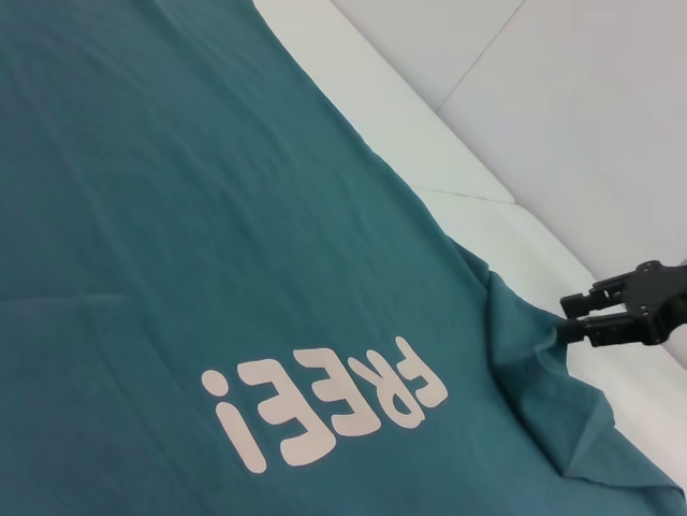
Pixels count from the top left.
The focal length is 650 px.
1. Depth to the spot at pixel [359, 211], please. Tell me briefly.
Approximately 52 centimetres.
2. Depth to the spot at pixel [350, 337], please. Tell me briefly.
Approximately 38 centimetres.
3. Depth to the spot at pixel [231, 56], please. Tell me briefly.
Approximately 61 centimetres.
